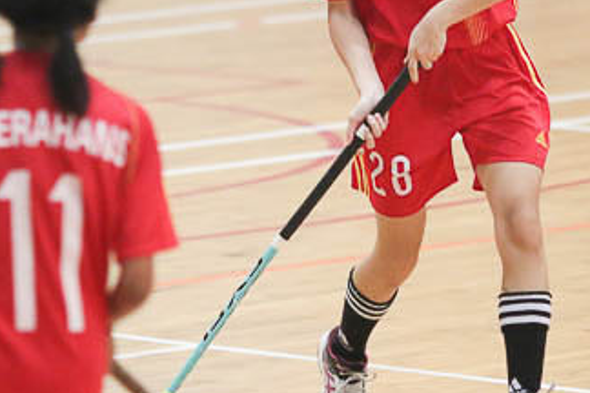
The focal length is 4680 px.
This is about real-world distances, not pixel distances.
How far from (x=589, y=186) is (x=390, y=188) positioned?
5.48m

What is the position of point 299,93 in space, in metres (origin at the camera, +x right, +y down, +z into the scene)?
(0.02, -0.43, 19.67)

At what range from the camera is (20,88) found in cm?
720

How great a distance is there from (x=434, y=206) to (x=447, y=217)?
0.34 meters

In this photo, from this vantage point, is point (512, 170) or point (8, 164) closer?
point (8, 164)

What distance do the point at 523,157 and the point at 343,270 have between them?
12.3ft

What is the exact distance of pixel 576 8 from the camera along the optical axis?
2353cm

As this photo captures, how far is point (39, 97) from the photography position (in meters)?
7.19

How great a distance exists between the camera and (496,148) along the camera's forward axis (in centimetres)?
1057

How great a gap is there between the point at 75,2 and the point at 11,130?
0.91 feet

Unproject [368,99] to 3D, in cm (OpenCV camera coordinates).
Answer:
(16, -21, 1033)

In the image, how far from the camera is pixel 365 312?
36.8 ft

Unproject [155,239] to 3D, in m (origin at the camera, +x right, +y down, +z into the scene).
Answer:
(-0.22, 0.07, 7.37)

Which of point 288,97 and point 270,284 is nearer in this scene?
point 270,284

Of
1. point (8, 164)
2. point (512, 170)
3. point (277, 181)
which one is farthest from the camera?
point (277, 181)

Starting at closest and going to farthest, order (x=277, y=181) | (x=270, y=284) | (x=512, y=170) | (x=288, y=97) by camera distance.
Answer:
(x=512, y=170)
(x=270, y=284)
(x=277, y=181)
(x=288, y=97)

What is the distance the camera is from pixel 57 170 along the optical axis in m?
7.14

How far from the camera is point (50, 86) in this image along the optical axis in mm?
7191

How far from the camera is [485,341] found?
498 inches

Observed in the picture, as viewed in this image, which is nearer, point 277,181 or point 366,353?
point 366,353

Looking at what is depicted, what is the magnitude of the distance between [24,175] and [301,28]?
51.8 feet

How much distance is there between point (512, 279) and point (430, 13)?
66 centimetres

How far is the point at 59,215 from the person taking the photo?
716cm
